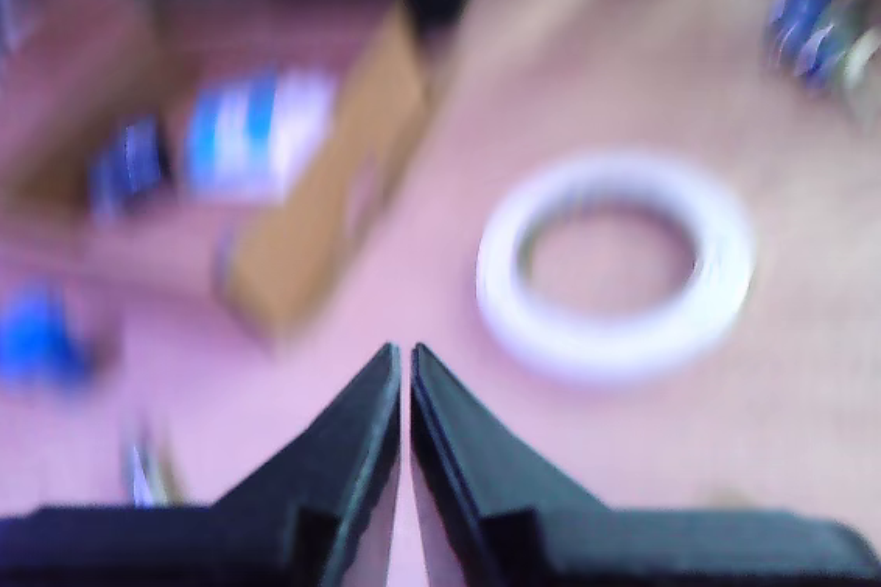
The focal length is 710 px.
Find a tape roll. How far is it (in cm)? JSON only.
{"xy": [564, 344], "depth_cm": 30.2}
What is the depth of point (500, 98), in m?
0.43
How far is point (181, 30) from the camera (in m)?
0.52
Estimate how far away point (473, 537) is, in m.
0.08
